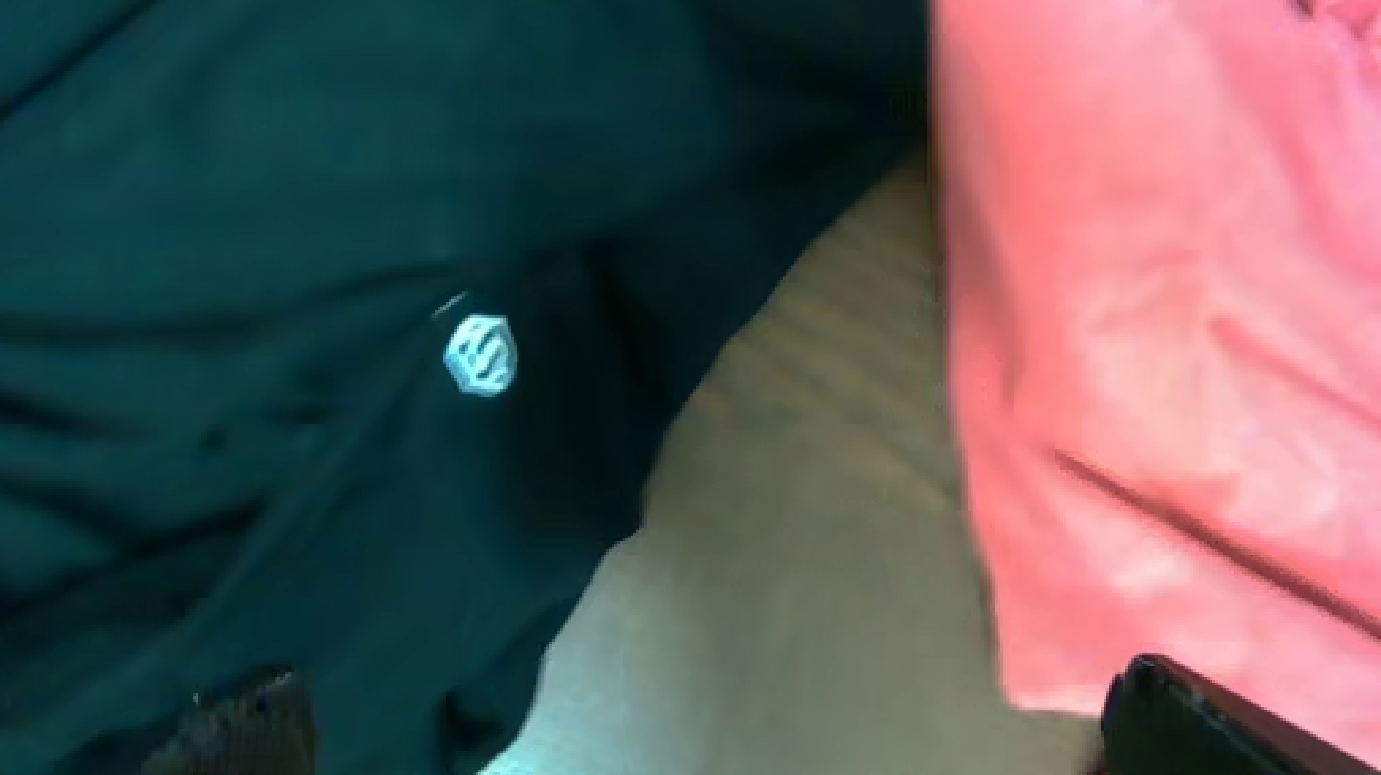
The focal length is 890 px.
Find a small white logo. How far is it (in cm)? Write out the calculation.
Location: (479, 354)
Endpoints: (479, 316), (479, 395)
Size in the image = 395 - 316 = 79 px
Real size: about 1.9 cm
Depth = focal length * real size / size in the image = 890 * 1.9 / 79 = 21.4 cm
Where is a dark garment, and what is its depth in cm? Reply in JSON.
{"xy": [256, 134], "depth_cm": 24.5}
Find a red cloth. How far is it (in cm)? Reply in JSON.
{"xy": [1260, 156], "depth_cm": 28.0}
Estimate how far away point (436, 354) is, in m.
0.217
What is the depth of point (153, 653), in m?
0.195
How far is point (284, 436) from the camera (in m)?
0.225
